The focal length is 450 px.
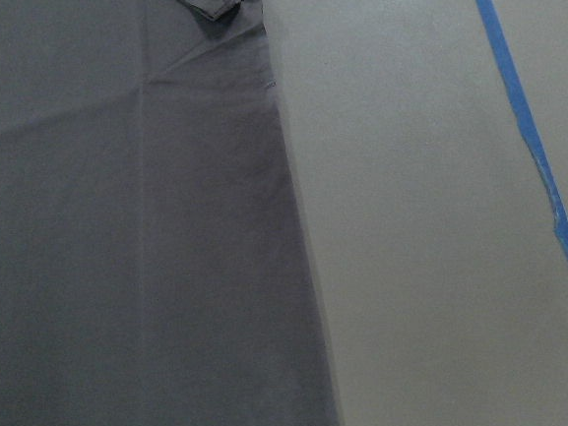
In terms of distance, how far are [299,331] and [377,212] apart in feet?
0.309

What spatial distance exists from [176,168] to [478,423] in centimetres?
26.3

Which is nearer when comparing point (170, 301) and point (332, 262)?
point (332, 262)

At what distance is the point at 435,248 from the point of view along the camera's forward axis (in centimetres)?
29.0

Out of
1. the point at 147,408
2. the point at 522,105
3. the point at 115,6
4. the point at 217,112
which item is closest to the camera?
the point at 522,105

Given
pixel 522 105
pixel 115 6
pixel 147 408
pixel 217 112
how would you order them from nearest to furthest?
pixel 522 105 < pixel 147 408 < pixel 217 112 < pixel 115 6

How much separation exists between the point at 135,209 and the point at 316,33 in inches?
7.50

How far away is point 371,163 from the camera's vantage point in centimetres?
31.1

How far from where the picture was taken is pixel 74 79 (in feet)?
1.270

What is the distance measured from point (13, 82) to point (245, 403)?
34.0cm

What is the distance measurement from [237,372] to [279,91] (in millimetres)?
202

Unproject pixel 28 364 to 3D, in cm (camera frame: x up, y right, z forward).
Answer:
(-11.5, -19.4, 34.5)

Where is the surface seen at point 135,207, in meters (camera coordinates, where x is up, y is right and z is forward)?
(0.005, -0.114, 0.348)

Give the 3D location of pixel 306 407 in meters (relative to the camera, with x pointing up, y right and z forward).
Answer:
(-0.124, 0.014, 0.290)

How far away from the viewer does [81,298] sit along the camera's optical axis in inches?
13.56

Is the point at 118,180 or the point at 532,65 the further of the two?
the point at 118,180

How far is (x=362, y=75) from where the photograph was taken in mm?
325

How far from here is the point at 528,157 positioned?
11.28 inches

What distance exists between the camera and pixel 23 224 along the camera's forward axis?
1.217 feet

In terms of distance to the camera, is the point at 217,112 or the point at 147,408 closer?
the point at 147,408

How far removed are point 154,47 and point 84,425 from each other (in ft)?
0.964

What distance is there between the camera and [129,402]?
0.319m

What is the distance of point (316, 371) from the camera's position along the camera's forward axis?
29.3cm
